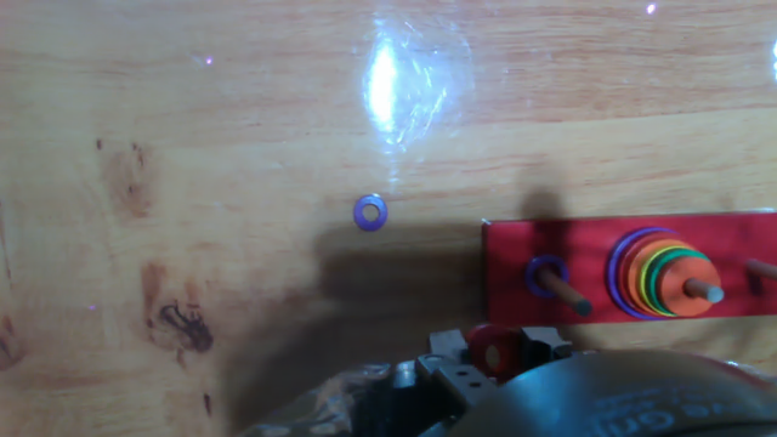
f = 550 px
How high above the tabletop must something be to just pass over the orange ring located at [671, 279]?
It reaches 54 millimeters.
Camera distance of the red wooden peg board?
About 314 millimeters from the camera.
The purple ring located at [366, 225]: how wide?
Somewhere near 18 millimeters.
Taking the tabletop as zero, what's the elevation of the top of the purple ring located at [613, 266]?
Its top is 17 millimeters up.
